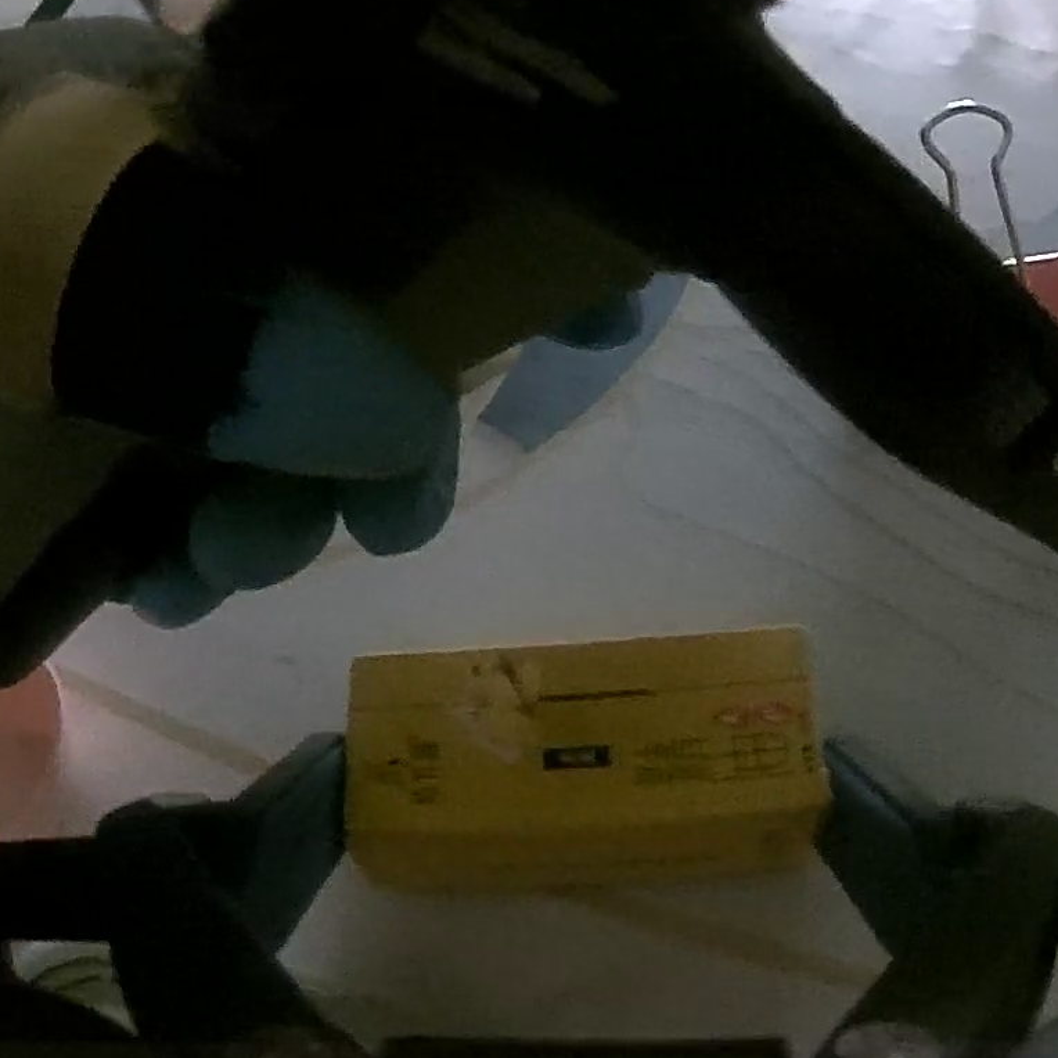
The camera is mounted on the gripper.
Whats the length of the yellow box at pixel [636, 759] 2.2 inches
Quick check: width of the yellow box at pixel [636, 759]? 1.2 inches
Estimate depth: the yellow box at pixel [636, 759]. 4.7 inches
